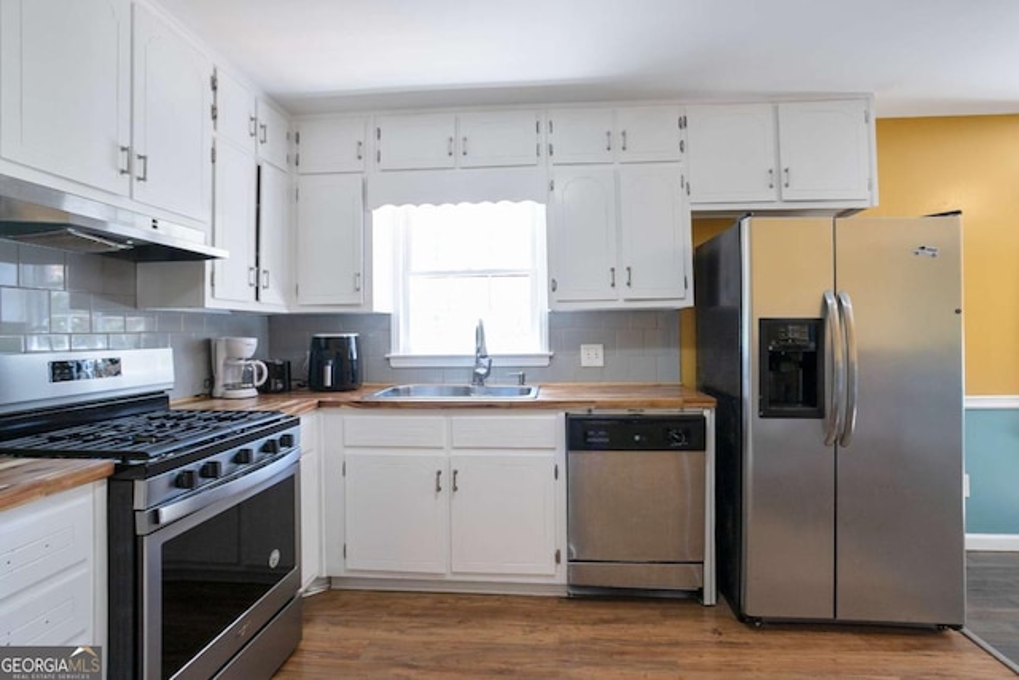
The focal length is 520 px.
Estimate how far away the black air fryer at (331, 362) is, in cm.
275.8
